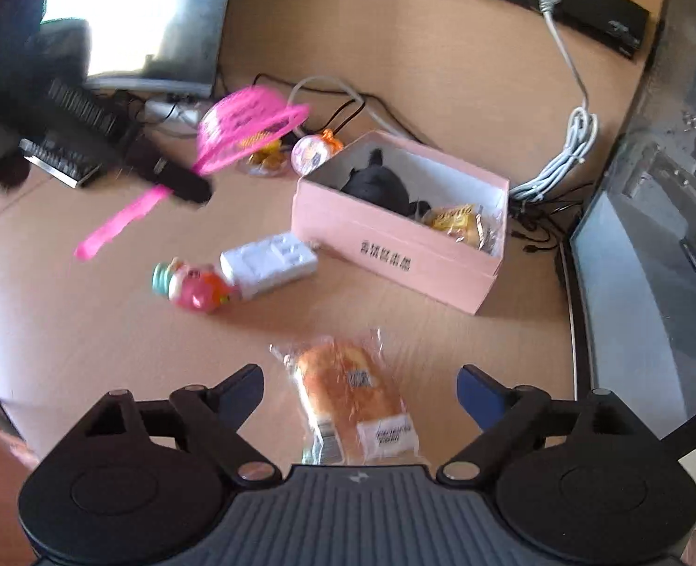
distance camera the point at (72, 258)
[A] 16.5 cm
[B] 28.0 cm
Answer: [B]
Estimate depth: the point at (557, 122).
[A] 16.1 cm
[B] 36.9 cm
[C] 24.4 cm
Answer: [B]
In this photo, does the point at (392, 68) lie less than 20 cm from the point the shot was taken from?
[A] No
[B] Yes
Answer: [A]
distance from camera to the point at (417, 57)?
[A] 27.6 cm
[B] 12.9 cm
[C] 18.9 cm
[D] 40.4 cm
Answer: [D]
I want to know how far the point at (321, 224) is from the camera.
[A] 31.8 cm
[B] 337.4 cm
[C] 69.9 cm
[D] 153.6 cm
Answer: [A]
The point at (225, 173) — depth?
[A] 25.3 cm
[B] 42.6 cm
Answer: [B]
